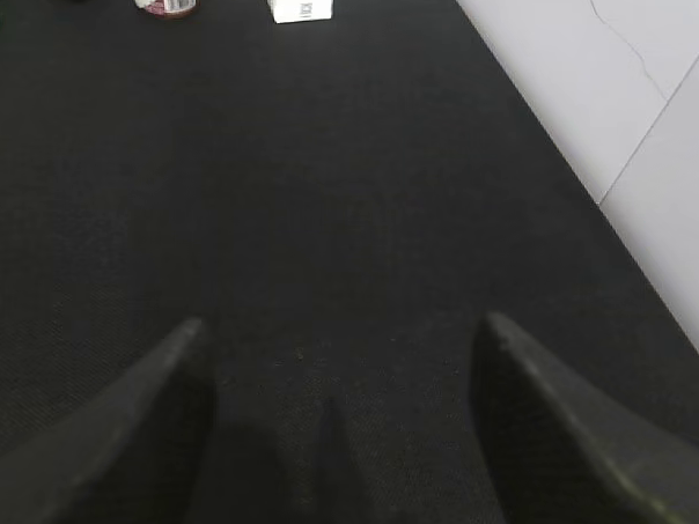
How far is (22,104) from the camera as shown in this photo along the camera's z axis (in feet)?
1.191

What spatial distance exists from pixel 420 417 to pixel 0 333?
0.205m

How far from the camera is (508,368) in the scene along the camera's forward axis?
0.100 metres

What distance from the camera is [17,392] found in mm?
261

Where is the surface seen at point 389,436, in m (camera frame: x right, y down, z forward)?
(0.018, 0.081, 0.266)

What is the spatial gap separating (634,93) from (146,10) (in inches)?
13.78

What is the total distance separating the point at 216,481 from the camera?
0.247 meters

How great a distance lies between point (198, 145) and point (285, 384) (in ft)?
0.555

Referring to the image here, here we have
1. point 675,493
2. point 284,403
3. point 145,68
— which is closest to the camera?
point 675,493

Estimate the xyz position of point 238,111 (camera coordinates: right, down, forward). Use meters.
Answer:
(-0.074, -0.101, 0.379)

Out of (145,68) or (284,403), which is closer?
(284,403)

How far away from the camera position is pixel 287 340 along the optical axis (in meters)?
0.288

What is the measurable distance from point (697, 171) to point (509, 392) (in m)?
0.281

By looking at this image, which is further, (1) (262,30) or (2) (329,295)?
(1) (262,30)

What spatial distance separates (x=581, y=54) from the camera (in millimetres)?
380

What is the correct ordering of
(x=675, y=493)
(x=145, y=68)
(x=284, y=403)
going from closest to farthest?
(x=675, y=493) < (x=284, y=403) < (x=145, y=68)

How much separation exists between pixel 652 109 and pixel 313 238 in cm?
21.4

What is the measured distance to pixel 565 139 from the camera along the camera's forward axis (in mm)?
402

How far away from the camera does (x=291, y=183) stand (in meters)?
0.347

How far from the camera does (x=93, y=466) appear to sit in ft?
0.235

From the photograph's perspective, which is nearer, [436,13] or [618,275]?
[618,275]

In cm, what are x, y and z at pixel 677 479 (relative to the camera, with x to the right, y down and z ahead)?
(3.8, 2.5, 6.7)

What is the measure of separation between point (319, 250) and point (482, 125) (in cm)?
15.8
